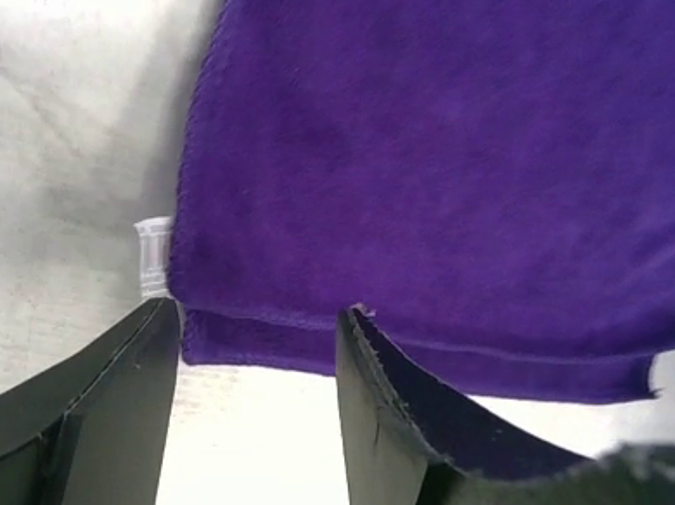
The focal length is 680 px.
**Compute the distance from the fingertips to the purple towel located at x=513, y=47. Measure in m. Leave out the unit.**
0.144

